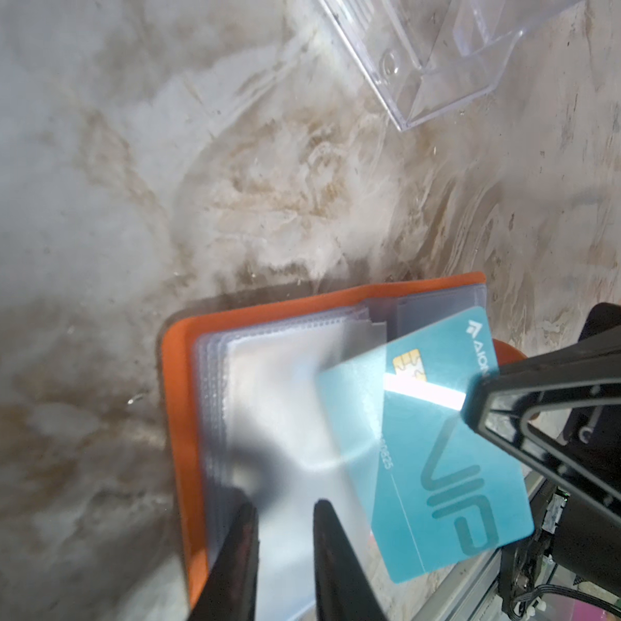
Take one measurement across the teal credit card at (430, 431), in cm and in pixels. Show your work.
Physical size ≈ 7.9 cm
Edge pixels: (396, 339), (477, 554)
Size in pixels = √((477 − 396)² + (554 − 339)²) = 230 px
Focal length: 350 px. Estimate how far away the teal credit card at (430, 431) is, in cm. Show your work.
Depth = focal length × physical size / size in pixels = 350 × 7.9 / 230 = 12.0 cm
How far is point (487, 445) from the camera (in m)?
0.116
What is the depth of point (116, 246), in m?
0.076
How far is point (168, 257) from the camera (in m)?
0.084
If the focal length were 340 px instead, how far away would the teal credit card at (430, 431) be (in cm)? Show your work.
Depth = focal length × physical size / size in pixels = 340 × 7.9 / 230 = 11.7 cm
